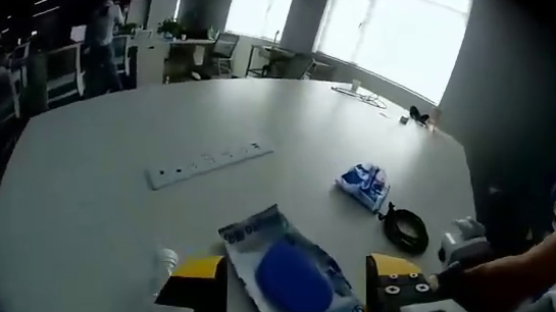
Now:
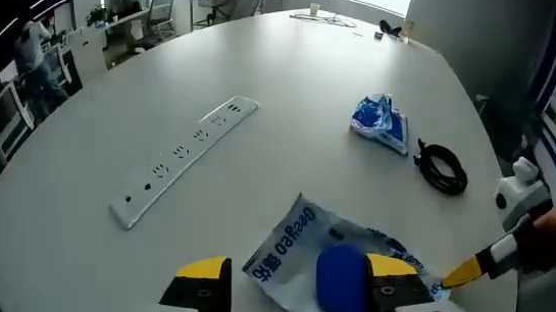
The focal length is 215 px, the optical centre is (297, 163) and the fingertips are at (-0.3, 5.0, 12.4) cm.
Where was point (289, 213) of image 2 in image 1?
[263, 212]
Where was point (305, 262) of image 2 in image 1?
[260, 246]
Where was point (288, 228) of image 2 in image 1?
[258, 220]
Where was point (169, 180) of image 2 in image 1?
[195, 173]
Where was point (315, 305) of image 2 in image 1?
[253, 274]
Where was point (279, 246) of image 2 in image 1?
[248, 228]
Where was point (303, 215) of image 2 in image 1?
[272, 217]
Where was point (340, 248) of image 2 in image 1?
[289, 249]
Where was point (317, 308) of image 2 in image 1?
[254, 276]
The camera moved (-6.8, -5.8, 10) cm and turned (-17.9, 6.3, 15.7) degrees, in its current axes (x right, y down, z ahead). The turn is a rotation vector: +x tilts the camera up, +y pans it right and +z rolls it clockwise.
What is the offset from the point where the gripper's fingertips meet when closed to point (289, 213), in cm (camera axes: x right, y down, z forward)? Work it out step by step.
Match in image 1: (263, 212)
Lens distortion: small
Corrected for the turn = (263, 212) rotated by (17.9, -6.3, -15.7) degrees = (245, 156)
Parallax in y = 156 - 213 = -57 px
Pixels from centre = 156 - 163 = -7 px
Depth = (focal length * move down - pixels from centre * move ahead) / parallax = (215 * (-5.8) - (-7) * 10) / (-57) = (-1247 - (-70)) / (-57) = -1177 / (-57) = 20.6 cm
Right of the camera = (x - centre x) * depth / focal length = (289 - 297) * 20.6 / 215 = -0.8 cm
Down from the camera = (y - centre y) * depth / focal length = (213 - 163) * 20.6 / 215 = 4.8 cm
Offset = (right, down, depth) - fingertips = (-0.8, 4.8, 20.6) - (-0.3, 5.0, 12.4) = (-0.5, -0.2, 8.2) cm
Would closing now pinch that exact spot? no
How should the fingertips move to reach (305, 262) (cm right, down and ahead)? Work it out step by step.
Match in image 1: (260, 246)
Lens distortion: small
Corrected for the turn = (260, 246) rotated by (17.9, -6.3, -15.7) degrees = (253, 186)
Parallax in y = 186 - 262 = -76 px
Pixels from centre = 186 - 163 = 23 px
Depth = (focal length * move down - pixels from centre * move ahead) / parallax = (215 * (-5.8) - 23 * 10) / (-76) = (-1247 - 230) / (-76) = -1477 / (-76) = 19.4 cm
Right of the camera: about 0.8 cm
Down from the camera: about 9.7 cm
Offset = (right, down, depth) - fingertips = (0.8, 9.7, 19.4) - (-0.3, 5.0, 12.4) = (1.1, 4.7, 7.0) cm
Would closing now pinch that exact spot? no
